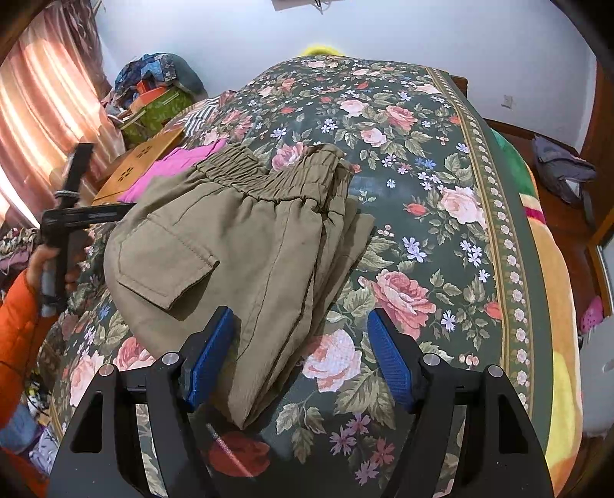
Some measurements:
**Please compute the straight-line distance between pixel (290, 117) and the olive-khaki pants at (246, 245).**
About 10.3 in apart.

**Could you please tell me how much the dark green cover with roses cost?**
I'm sorry, but its price can't be told from the photo.

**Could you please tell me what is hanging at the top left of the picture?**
A peach-colored curtain

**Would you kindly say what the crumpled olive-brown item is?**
It looks like a pair of pants or shorts with an elastic waistband.

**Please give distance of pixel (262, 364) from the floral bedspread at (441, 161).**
Roughly 11.3 in.

